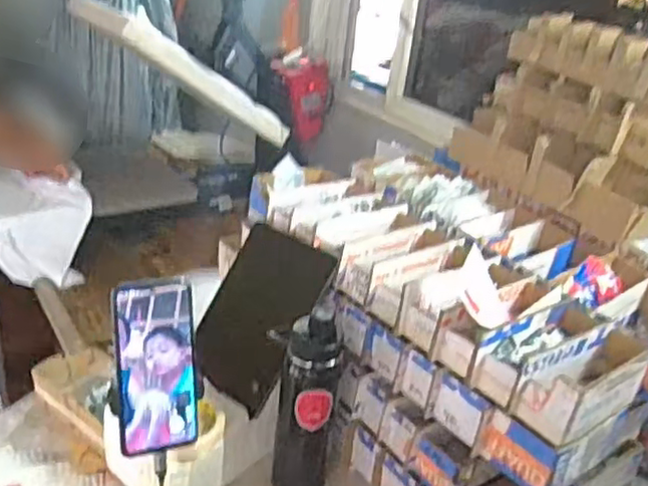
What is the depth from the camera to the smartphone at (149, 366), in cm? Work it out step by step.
Opposite edges: (149, 279), (159, 452)
True size parallel to the image plane ~ 16.9 cm
Size in pixels = sqrt((159 - 149)**2 + (452 - 279)**2) = 173 px
Focal length ~ 670 px
Distance from the camera = focal length * true size / size in pixels = 670 * 16.9 / 173 = 65.5 cm
